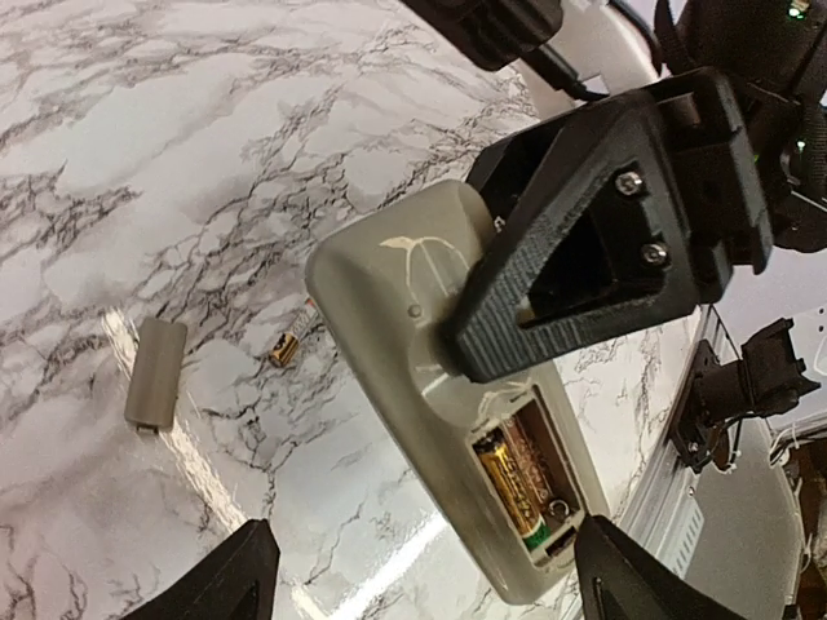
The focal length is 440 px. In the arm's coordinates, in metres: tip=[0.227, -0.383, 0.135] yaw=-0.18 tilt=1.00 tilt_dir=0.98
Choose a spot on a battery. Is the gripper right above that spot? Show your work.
Battery: pixel (492, 451)
Spot straight below the gripper: (290, 529)
Error right in the image: about 0.017 m
Error up in the image: about 0.023 m
Image right, in the arm's axes = (cos(yaw), sin(yaw)) = (cos(-0.18), sin(-0.18)) = (0.984, -0.179)
Image up, in the arm's axes = (-sin(yaw), cos(yaw)) = (0.179, 0.984)
Move = error right * image right + error up * image up = 0.017 * (0.984, -0.179) + 0.023 * (0.179, 0.984) = (0.021, 0.020) m
New position = tip + move = (0.227, -0.383) + (0.021, 0.020) = (0.248, -0.363) m
Length of the move = sqrt(0.021^2 + 0.020^2) = 0.029 m
Lined up (within 0.02 m)? 0.029 >= 0.02, so no
